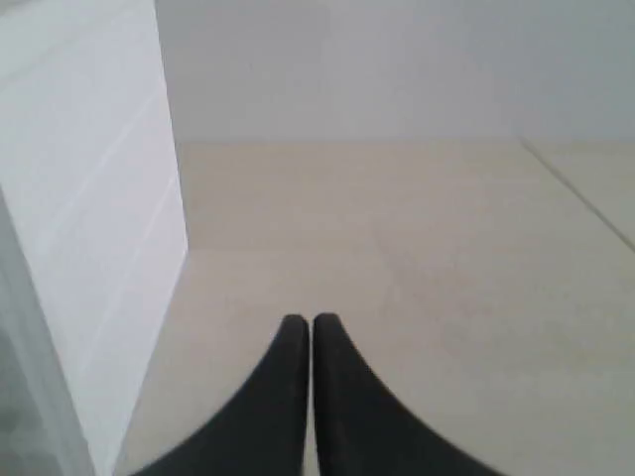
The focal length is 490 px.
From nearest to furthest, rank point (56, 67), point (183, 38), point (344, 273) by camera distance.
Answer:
point (56, 67)
point (344, 273)
point (183, 38)

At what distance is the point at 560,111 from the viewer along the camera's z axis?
679 mm

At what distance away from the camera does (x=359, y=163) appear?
2.015 ft

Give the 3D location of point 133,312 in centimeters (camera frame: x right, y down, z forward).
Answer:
(-11.3, 5.7, 30.4)

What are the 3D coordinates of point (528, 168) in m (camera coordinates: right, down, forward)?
(0.265, -0.065, 0.614)

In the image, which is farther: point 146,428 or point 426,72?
point 426,72

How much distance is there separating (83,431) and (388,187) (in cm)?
40.2

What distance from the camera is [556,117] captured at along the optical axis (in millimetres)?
683

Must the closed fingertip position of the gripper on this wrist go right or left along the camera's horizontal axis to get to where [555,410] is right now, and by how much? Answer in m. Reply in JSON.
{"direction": "right", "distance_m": 0.149}

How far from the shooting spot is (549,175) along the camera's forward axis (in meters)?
0.599

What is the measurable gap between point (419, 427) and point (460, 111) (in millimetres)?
645

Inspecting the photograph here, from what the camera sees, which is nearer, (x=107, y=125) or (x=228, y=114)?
(x=107, y=125)

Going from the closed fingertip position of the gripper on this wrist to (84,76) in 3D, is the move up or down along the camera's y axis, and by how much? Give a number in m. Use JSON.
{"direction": "up", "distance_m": 0.101}

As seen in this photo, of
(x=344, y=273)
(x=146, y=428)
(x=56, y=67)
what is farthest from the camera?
(x=344, y=273)

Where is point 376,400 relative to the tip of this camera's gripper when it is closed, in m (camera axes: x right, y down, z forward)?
(0.010, -0.003, -0.041)

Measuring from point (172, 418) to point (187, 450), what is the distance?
0.838ft

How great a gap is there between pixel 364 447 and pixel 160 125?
35.3 cm

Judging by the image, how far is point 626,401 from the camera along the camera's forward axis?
1.025 ft

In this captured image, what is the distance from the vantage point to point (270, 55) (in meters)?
0.602

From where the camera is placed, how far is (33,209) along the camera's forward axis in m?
0.194

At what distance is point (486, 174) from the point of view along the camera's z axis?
0.597 m

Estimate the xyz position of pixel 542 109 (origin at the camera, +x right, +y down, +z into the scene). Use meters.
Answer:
(0.310, -0.151, 0.674)

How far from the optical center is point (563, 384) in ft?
1.059

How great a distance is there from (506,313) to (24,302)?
324 mm

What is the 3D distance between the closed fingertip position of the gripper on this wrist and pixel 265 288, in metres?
0.284

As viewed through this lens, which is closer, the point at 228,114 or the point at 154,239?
the point at 154,239

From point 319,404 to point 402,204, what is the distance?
0.448 m
